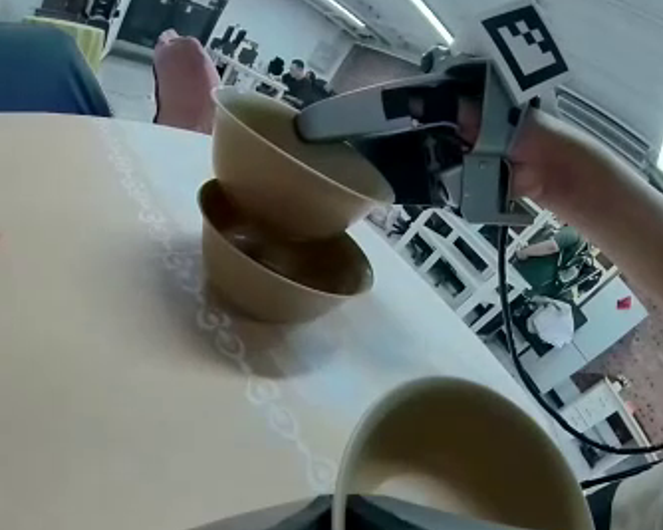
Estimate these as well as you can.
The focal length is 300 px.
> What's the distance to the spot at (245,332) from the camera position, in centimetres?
16.8 centimetres.
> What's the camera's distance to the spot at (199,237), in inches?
8.6 inches.
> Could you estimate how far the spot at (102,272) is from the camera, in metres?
0.144 metres.
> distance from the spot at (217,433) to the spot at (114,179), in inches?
8.7 inches.
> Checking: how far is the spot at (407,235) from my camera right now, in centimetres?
229.0 centimetres.
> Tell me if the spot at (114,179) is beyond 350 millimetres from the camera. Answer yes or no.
No.
